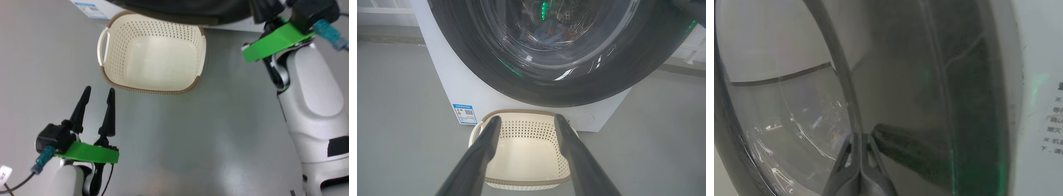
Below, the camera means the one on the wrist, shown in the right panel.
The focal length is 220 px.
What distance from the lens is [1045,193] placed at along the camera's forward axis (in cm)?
14.2

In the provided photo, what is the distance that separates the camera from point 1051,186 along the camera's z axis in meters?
0.140

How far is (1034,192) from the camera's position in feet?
0.476

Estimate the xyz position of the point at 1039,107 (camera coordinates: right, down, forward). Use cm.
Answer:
(8.2, 0.5, 13.0)

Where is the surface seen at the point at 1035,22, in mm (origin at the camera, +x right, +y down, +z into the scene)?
(73, -38, 120)

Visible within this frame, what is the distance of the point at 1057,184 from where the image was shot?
0.138m

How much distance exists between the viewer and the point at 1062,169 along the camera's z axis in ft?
0.441

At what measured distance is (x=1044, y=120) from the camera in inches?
5.17

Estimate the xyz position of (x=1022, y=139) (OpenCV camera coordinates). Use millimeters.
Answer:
(78, 25, 139)

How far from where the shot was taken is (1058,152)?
0.133 meters

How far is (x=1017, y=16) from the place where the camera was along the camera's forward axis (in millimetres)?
122

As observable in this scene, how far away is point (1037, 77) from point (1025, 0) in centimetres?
4.0

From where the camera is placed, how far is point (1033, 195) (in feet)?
0.477
